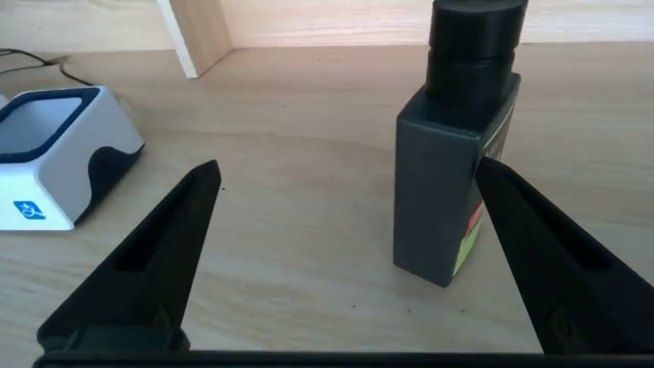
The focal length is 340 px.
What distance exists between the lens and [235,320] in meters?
0.213

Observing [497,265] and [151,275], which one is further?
[497,265]

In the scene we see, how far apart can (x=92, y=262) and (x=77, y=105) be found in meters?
0.150

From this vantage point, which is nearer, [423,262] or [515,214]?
[515,214]

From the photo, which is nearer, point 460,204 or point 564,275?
point 564,275

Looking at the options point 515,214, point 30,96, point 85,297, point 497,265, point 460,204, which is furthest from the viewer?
point 30,96

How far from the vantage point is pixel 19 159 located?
249 millimetres

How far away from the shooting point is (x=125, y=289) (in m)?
0.070

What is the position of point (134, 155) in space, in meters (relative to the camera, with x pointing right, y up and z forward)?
(-0.196, 0.029, 0.339)

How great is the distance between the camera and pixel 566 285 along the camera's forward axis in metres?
0.078

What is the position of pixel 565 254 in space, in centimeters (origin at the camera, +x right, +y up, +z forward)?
(5.8, -1.7, 8.0)

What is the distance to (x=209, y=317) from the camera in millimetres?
216

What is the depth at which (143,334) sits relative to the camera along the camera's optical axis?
0.201 feet

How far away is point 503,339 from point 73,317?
204mm

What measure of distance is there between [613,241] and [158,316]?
27.6 cm

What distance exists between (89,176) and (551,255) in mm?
331

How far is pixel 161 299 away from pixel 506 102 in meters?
0.145

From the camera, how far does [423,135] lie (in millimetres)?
141

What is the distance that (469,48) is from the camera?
124 millimetres

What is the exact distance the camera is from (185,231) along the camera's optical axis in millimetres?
92

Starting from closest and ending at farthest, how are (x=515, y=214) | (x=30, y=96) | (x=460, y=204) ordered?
(x=515, y=214)
(x=460, y=204)
(x=30, y=96)

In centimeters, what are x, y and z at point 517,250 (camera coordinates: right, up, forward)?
(5.8, -2.0, 10.0)

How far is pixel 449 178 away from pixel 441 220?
0.031 meters
